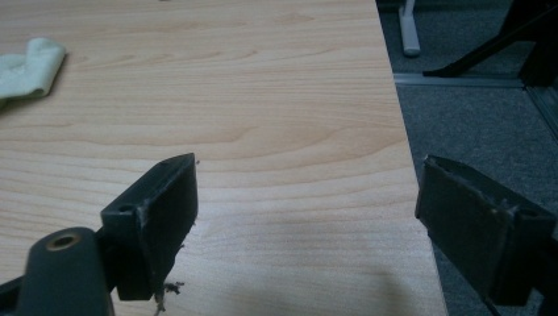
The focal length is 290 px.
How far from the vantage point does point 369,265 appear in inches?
4.67

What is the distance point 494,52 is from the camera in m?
1.048

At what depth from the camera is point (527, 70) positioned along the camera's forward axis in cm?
102.0

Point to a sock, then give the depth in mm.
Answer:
(30, 65), 247 mm

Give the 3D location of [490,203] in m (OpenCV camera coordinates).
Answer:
(0.049, 0.011, 0.066)

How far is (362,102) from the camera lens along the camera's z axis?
7.44 inches

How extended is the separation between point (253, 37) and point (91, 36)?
0.627ft

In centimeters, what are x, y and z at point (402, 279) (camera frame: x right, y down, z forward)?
(4.9, 4.9, 11.4)

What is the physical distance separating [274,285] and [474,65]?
1.284 metres

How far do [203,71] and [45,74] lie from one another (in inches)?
5.28

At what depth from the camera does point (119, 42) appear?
0.294 metres

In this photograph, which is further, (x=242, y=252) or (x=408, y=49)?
(x=408, y=49)

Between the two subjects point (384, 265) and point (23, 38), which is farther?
point (23, 38)

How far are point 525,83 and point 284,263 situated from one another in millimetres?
1306

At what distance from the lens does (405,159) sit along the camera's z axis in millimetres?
153

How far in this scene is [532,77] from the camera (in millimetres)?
1004

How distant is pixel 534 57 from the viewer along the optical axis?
3.286 feet

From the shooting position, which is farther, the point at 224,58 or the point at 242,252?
the point at 224,58
